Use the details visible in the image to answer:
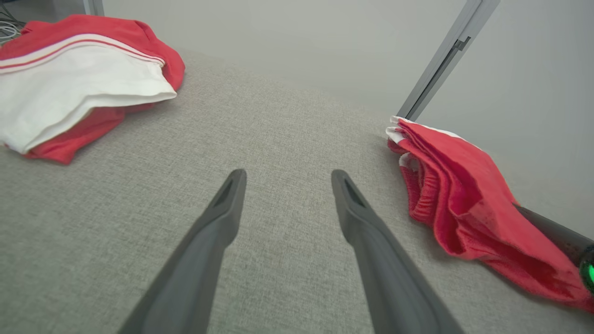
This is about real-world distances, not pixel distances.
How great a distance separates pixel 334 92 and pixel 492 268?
596mm

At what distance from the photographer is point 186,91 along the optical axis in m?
0.27

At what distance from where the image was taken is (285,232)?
0.17 metres

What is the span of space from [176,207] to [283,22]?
0.61 metres

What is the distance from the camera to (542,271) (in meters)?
0.17

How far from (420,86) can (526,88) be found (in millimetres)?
277

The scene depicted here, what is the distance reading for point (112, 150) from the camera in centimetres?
18.4

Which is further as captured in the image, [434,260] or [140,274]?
[434,260]

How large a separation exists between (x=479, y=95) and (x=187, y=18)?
0.86 m

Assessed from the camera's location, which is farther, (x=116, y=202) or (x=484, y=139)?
(x=484, y=139)

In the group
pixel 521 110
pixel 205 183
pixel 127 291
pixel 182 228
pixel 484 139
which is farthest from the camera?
pixel 484 139

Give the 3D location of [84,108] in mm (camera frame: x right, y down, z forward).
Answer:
(-160, -39, 165)

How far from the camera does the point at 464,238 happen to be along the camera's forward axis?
0.541ft

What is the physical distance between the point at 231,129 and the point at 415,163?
19.5cm

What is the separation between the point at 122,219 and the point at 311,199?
136 millimetres

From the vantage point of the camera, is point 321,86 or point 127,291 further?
point 321,86

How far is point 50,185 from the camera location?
15.0cm

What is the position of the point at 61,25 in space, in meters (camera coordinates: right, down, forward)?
(-0.235, -0.134, 0.211)

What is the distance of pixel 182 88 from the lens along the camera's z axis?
0.899 feet

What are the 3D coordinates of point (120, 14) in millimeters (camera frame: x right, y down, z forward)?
(-548, -455, 679)

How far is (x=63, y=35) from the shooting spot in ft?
0.68

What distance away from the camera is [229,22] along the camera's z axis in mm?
636

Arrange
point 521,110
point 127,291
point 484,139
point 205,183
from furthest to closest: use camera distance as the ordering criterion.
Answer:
1. point 484,139
2. point 521,110
3. point 205,183
4. point 127,291
